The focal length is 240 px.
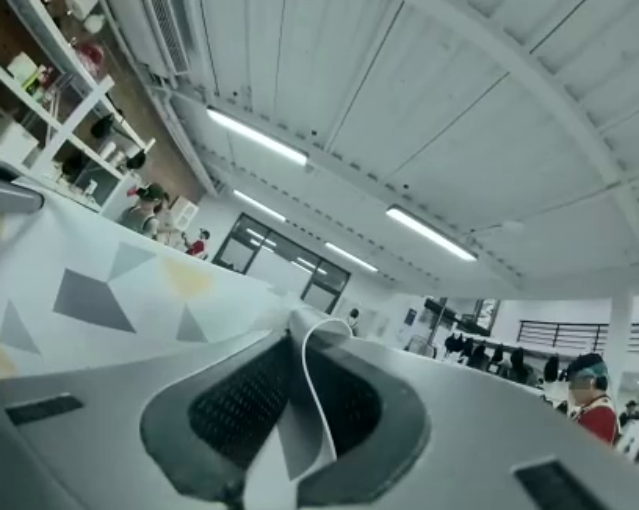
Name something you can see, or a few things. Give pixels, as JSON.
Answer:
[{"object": "railing", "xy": [588, 335]}]

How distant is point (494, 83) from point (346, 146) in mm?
1470

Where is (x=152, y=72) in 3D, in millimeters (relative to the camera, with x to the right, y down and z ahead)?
(-1859, -2029, 1799)

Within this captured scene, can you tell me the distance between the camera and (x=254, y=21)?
1214mm

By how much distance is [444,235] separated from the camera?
2.392m

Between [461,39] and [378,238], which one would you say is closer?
[461,39]

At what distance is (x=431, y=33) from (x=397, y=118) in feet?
2.450

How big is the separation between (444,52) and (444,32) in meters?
0.130

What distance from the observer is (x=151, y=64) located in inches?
64.22

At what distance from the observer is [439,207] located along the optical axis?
8.450 feet

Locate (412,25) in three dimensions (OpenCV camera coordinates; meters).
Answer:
(0.585, -1.273, 0.959)

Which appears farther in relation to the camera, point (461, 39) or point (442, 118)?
point (442, 118)

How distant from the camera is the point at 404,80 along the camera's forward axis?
1.341m

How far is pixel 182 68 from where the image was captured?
1.650m

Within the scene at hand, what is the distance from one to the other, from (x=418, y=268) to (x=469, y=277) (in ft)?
3.400

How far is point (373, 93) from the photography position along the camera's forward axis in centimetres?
154.6

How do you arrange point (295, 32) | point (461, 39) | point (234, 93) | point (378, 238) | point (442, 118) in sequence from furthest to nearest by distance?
point (378, 238) > point (234, 93) > point (442, 118) > point (295, 32) > point (461, 39)

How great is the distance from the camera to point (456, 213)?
2535 mm
